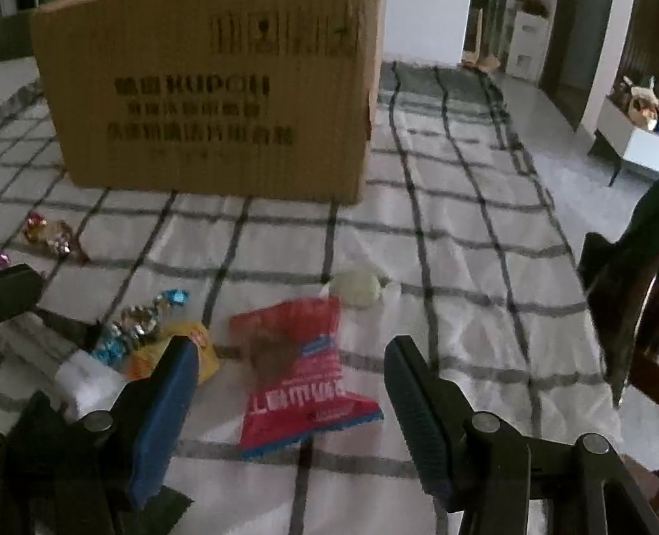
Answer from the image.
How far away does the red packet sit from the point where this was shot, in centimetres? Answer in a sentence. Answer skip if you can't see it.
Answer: In camera coordinates, the red packet has a depth of 16.3 cm.
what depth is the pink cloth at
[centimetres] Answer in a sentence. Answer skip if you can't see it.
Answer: skip
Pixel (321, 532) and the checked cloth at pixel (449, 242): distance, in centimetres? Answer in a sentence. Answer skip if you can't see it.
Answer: Measured point to point, pixel (321, 532) and the checked cloth at pixel (449, 242) are 19.1 cm apart.
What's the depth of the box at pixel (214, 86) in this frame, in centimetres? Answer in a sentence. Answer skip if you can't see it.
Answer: Looking through the camera, the box at pixel (214, 86) is about 21.5 cm away.
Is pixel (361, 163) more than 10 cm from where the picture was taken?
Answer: Yes.
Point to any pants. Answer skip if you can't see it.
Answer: skip
